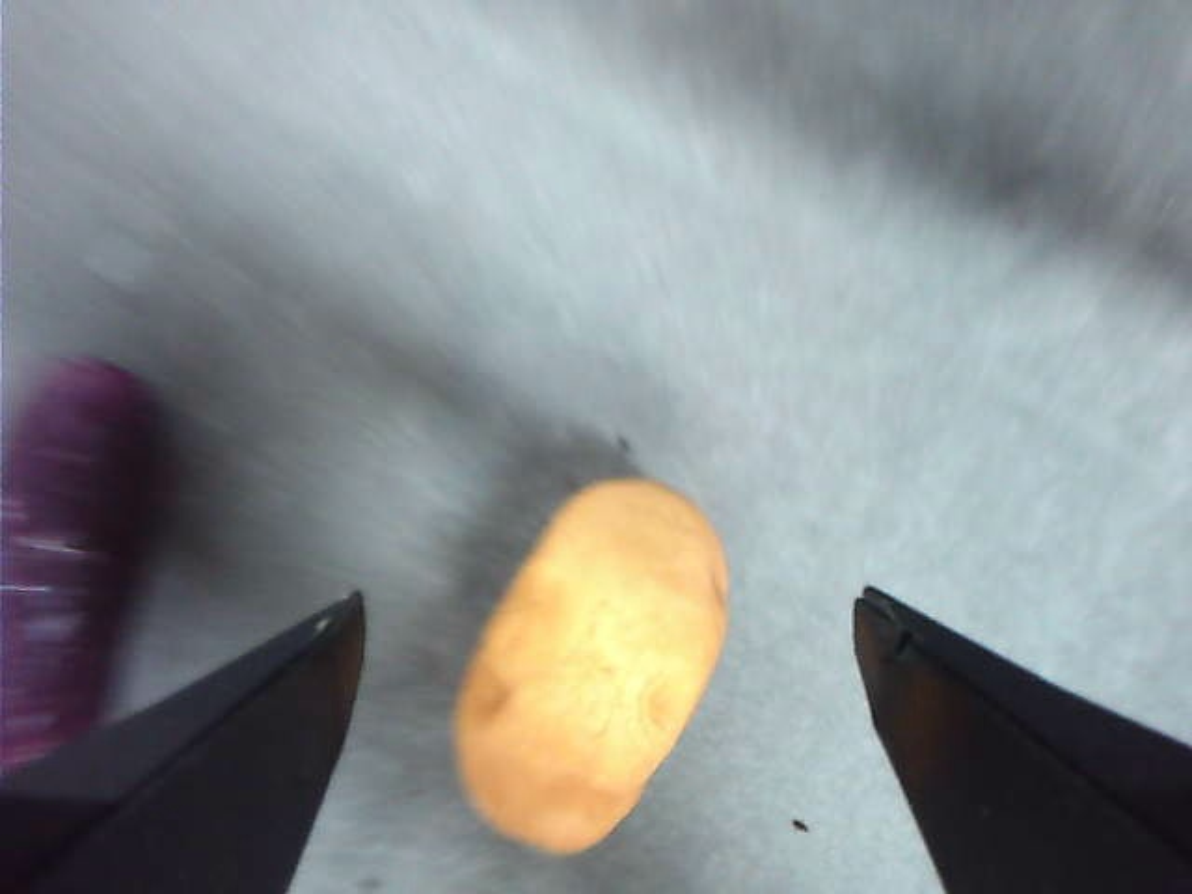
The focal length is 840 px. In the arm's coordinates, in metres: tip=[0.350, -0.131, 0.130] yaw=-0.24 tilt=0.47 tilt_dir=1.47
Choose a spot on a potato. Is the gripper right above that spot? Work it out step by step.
Potato: pixel (593, 660)
Going straight down, the gripper lands at: (630, 594)
Offset right in the picture ≈ -0.009 m
Offset up in the picture ≈ -0.015 m
Picture right, in the arm's axes = (cos(yaw), sin(yaw)) = (cos(-0.24), sin(-0.24)) = (0.971, -0.238)
Picture up, in the arm's axes = (-sin(yaw), cos(yaw)) = (0.238, 0.971)
Move = offset right × picture right + offset up × picture up = -0.009 × (0.971, -0.238) + (-0.015) × (0.238, 0.971) = (-0.012, -0.012) m
New position = tip + move = (0.350, -0.131) + (-0.012, -0.012) = (0.338, -0.143) m
Length of the move = √((-0.012)² + (-0.012)²) = 0.017 m
Lined up (within 0.02 m)? 0.017 < 0.02, so yes
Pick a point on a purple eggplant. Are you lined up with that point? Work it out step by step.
Purple eggplant: pixel (66, 539)
Going straight down, the gripper lands at: (630, 594)
Offset right in the picture ≈ -0.151 m
Offset up in the picture ≈ 0.014 m
Picture right, in the arm's axes = (cos(yaw), sin(yaw)) = (cos(-0.24), sin(-0.24)) = (0.971, -0.238)
Picture up, in the arm's axes = (-sin(yaw), cos(yaw)) = (0.238, 0.971)
Move = offset right × picture right + offset up × picture up = -0.151 × (0.971, -0.238) + 0.014 × (0.238, 0.971) = (-0.143, 0.050) m
New position = tip + move = (0.350, -0.131) + (-0.143, 0.050) = (0.207, -0.081) m
Length of the move = √((-0.143)² + 0.050²) = 0.151 m
Lined up (within 0.02 m)? 0.151 ≥ 0.02, so no
